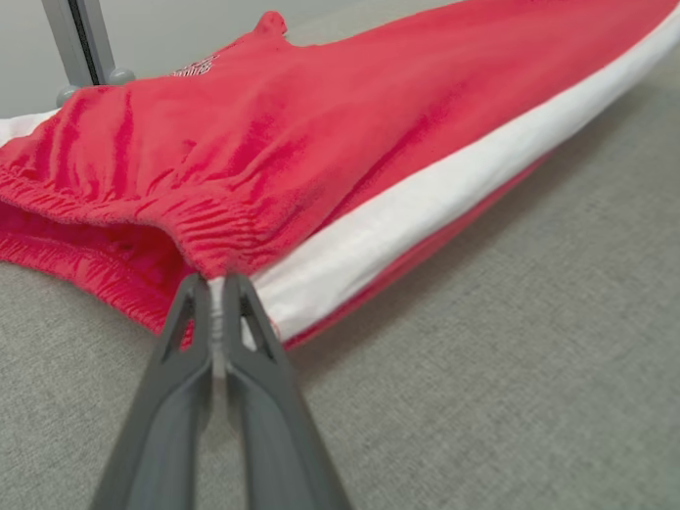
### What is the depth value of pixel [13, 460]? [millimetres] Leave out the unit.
130

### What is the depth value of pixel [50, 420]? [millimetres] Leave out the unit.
139

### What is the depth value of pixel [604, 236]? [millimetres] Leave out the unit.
215

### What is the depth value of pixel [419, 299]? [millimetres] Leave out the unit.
185

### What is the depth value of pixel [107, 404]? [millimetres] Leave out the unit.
145

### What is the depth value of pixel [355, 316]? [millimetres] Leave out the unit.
177

